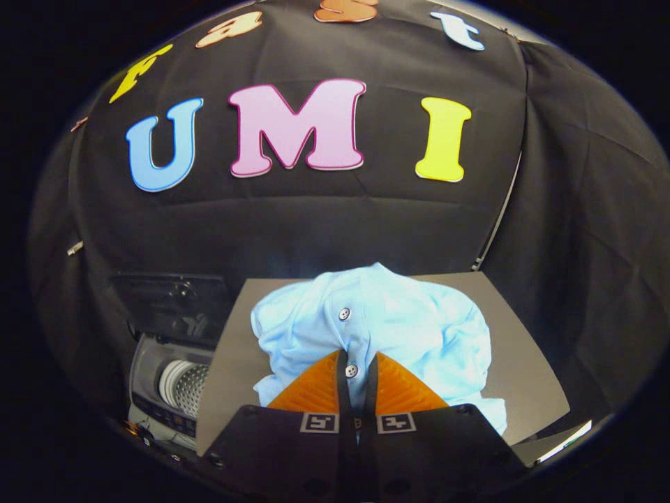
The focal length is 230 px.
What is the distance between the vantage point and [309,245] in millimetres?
685

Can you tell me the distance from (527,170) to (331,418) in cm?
85.9

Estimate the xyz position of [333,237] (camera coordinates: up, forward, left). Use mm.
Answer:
(49, 675, 4)

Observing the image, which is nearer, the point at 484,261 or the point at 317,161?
the point at 317,161

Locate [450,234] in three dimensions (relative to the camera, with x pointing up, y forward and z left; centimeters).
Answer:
(6.9, 69.1, -38.1)

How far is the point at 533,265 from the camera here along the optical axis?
560 millimetres

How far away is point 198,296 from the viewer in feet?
1.164

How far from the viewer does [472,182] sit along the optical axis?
0.580 metres

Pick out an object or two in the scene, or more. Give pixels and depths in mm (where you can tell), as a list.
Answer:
- washing machine (178,381)
- light blue shirt (384,321)
- table (523,363): 159 mm

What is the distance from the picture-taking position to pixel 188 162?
50.4 cm

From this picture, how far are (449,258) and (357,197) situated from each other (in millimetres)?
427

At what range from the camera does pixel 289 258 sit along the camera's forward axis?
27.80 inches

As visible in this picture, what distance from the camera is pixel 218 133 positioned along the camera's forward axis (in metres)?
0.476

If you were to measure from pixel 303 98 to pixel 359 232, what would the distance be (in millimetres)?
465

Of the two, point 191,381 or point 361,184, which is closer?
point 191,381

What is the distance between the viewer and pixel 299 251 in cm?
69.4

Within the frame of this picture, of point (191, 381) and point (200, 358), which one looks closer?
point (191, 381)

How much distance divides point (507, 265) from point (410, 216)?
0.443 m
